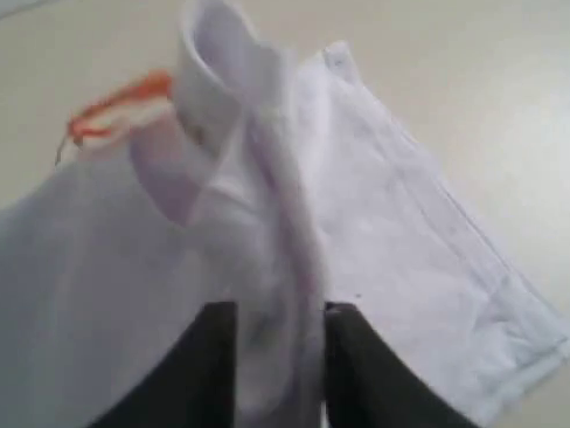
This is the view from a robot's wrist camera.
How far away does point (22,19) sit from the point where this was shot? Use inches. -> 13.8 in
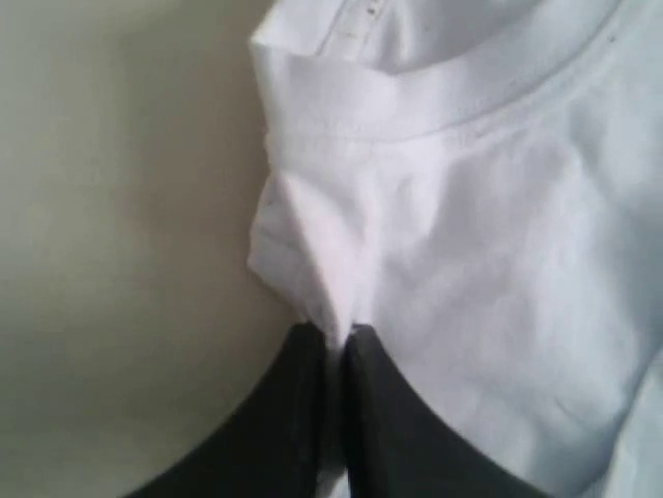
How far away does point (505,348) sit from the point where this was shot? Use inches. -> 5.7 in
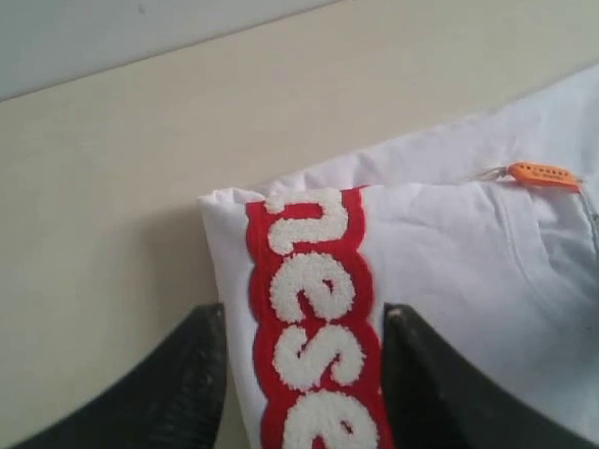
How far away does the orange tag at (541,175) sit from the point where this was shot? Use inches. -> 12.5 in
